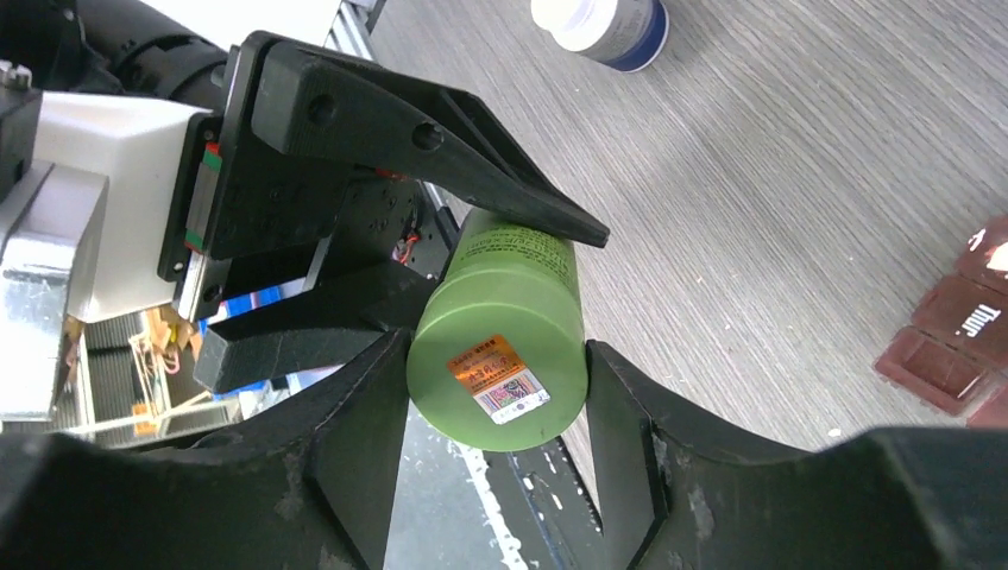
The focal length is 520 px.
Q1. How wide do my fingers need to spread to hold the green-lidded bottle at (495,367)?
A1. 4.4 cm.

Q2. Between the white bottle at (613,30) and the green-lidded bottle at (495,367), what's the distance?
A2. 25.4 cm.

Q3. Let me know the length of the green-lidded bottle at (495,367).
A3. 7.0 cm.

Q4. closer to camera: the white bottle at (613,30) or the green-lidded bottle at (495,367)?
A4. The green-lidded bottle.

